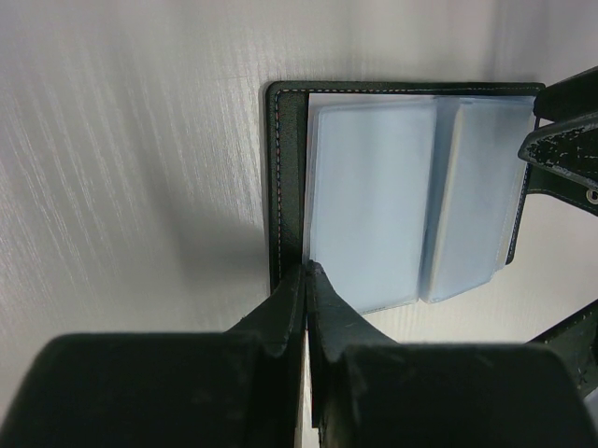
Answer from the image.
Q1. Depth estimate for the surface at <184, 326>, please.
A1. 5.4 in.

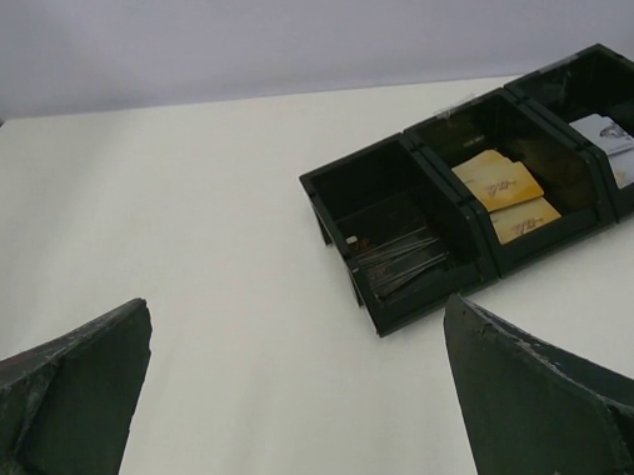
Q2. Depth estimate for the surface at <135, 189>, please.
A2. 27.2 in.

